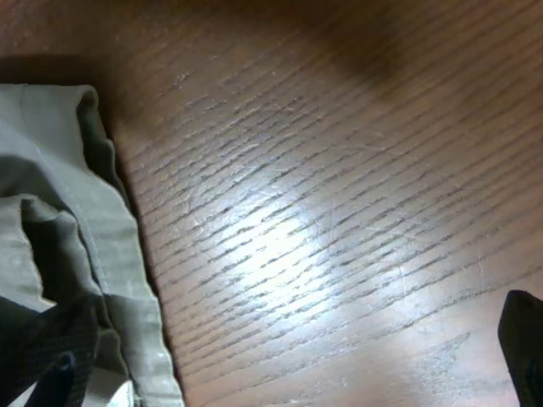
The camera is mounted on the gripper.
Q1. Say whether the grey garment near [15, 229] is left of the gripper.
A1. Yes.

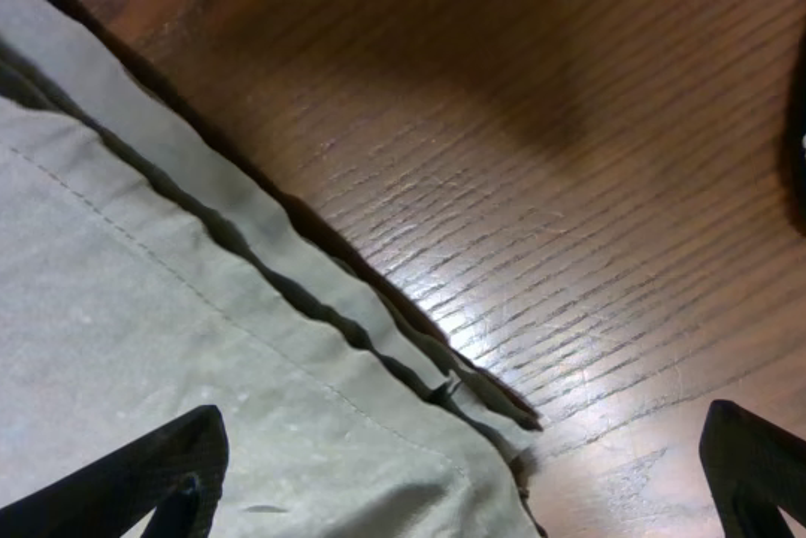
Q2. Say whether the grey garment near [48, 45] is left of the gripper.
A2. Yes.

